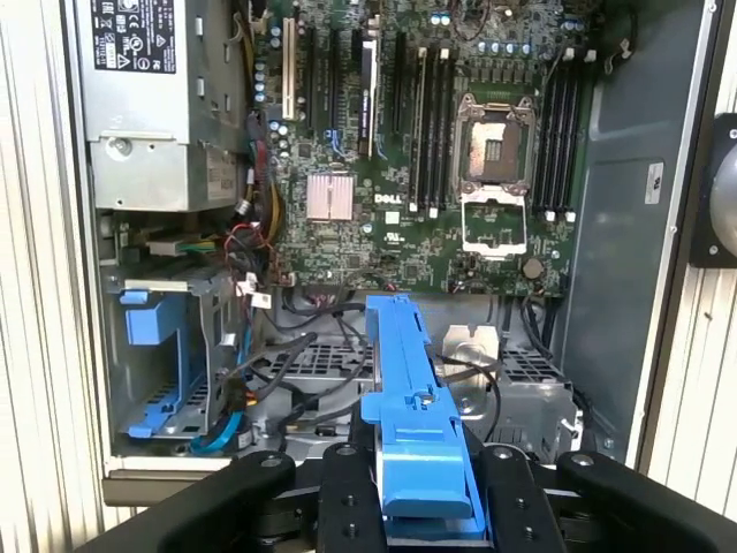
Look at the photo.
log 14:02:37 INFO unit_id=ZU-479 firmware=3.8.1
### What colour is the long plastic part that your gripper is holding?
The long plastic part in the gripper is blue.

### how about the spot at pixel column 131, row 272, is it farther than 50 centimeters from the camera
Answer in JSON.
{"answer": false}

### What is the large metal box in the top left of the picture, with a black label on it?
A computer power supply

### Which is the more distant of the spot at pixel column 228, row 318 and the spot at pixel column 380, row 422? Answer in JSON.
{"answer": "spot at pixel column 228, row 318"}

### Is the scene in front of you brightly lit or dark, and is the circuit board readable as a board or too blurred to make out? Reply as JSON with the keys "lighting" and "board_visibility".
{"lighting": "bright", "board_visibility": "readable as a board"}

### For this image, determine the depth of the point at column 416, row 404. Measure in centimetres. Answer in JSON.
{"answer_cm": 12.9}

### How far back from the lens is the spot at pixel column 508, row 91 in centimetres? Answer in JSON.
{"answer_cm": 43.6}

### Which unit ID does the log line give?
The log line gives the unit ID as ZU-479.

